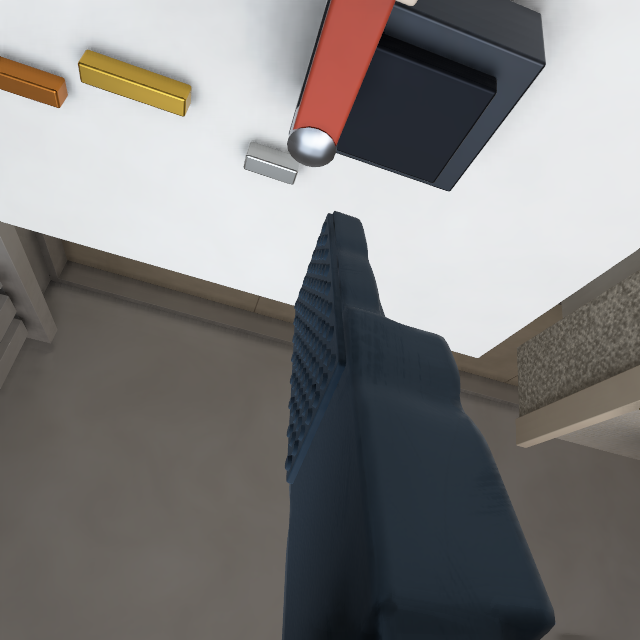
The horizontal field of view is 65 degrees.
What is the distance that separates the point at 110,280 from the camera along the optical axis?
6.602 feet

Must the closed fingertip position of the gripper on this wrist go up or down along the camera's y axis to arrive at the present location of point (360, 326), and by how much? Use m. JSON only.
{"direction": "down", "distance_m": 0.018}

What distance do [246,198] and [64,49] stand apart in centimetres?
16.2

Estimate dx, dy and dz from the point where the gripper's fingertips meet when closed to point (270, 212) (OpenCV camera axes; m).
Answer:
(-0.040, -0.077, 0.295)

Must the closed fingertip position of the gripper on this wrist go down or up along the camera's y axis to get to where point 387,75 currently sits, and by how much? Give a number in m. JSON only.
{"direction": "up", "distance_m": 0.103}

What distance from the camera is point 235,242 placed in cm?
48.5

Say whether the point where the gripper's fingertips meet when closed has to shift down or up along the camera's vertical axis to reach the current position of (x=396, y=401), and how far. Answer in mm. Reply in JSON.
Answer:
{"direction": "down", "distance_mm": 29}

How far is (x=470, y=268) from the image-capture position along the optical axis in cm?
46.1

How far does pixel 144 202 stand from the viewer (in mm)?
455

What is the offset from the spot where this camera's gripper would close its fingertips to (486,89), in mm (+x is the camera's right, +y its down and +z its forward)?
(85, -95, 102)

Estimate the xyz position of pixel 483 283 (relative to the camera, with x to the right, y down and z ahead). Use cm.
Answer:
(15.6, -3.5, 47.8)

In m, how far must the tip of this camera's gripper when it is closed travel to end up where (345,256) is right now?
0.03

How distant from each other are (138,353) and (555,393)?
59.37 inches

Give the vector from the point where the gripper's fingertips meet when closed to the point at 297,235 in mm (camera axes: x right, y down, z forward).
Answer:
(-17, -60, 317)

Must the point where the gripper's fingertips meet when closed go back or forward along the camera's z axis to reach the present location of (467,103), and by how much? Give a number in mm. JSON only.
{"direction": "forward", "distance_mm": 110}

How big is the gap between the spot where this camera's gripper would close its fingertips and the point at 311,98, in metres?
0.11

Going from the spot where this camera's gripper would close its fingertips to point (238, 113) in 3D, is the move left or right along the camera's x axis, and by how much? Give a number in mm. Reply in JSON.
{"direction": "left", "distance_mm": 54}

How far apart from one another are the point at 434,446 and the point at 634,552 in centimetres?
267.9

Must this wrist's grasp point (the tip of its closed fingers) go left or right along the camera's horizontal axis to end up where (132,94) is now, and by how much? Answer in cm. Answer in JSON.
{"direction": "left", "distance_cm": 12.1}

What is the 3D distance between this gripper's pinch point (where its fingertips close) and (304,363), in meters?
0.04
